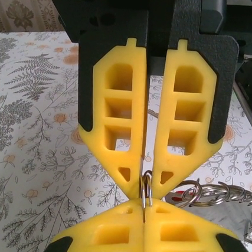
How much distance separates the camera from the point at (x=136, y=79)? Spell it out. Nine centimetres
Find the depth of the point at (x=161, y=34). Spell it out. Eleven centimetres
Please tell me the depth of the point at (x=67, y=118) as seen from the camera. Spell it out. Thirty-seven centimetres
Need to know if the point at (x=35, y=143) is further from the camera than the point at (x=153, y=17). Yes or no? Yes
Determine whether the point at (x=218, y=73) is positioned at a distance of less than 10 centimetres from the camera. Yes or no? Yes
distance camera the point at (x=235, y=15)
Spell it out. Eleven centimetres
Distance between the point at (x=153, y=17) and the point at (x=235, y=15) please
Spell it out. Four centimetres
What's the distance between the point at (x=35, y=143) and the point at (x=67, y=118)? Spell it out. Six centimetres
